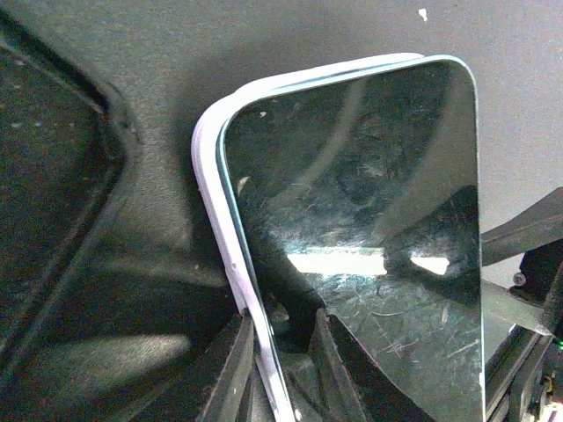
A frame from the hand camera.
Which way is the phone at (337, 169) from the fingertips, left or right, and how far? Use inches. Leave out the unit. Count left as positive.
-0.5
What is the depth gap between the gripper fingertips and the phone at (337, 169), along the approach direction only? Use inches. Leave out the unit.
0.4
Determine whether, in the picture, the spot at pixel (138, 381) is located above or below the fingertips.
below
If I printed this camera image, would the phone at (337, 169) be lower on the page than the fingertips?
no
